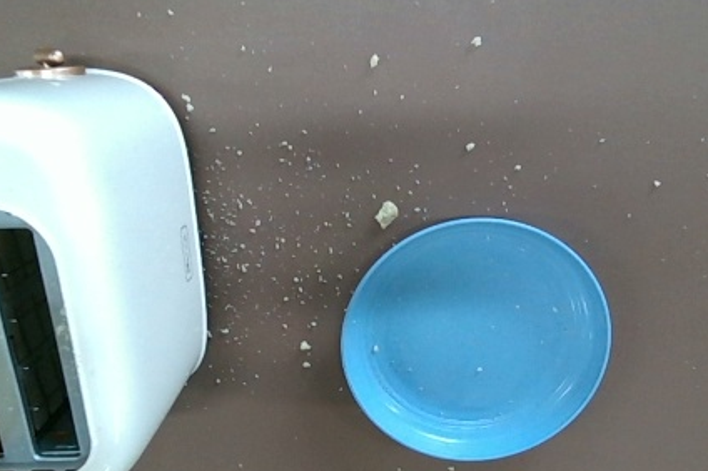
Compared with the toaster, the blue plate seen at (475, 344) sits to the right in the photo.
Against the blue plate seen at (475, 344), in depth from the camera, the toaster is closer.
the on-screen vertical direction for getting the toaster to the blue plate seen at (475, 344) is down
